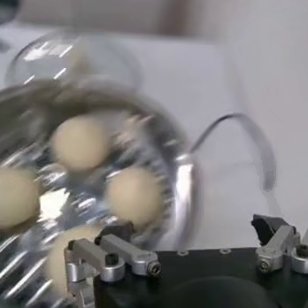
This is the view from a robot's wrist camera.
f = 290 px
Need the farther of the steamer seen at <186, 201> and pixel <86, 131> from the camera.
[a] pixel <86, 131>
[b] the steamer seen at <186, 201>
a
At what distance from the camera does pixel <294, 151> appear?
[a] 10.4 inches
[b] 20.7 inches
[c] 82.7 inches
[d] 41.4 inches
b
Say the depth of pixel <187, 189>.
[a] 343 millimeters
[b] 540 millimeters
a
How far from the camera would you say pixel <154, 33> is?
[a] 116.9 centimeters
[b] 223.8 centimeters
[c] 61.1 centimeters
a
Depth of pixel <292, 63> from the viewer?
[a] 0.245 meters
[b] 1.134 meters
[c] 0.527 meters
c
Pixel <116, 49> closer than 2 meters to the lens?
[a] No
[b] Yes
b
